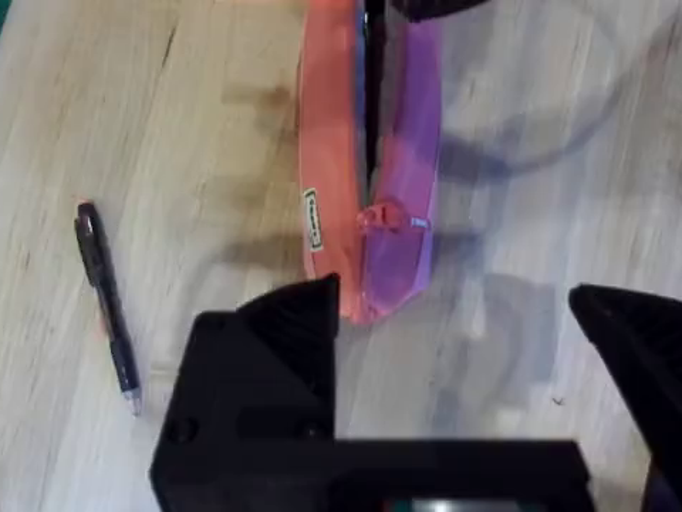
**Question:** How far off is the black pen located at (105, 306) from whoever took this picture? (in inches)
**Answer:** approximately 13 inches

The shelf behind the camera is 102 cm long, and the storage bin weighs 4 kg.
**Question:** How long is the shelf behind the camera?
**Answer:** 102 cm

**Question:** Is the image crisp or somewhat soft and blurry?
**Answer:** Somewhat soft and blurry

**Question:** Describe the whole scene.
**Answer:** A black gripper reaches over a light wooden tabletop. Near the top middle lies an open zippered pouch, coral on one side and purple on the other, and a dark pen lies on the left. Soft shadows fall across the table.

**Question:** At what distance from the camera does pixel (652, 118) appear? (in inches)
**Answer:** approximately 14 inches

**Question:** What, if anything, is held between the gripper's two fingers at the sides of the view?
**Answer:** Nothing; the gap between them is empty

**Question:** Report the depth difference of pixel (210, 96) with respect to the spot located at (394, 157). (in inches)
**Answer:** approximately 4 inches

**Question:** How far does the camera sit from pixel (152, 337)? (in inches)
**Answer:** approximately 14 inches

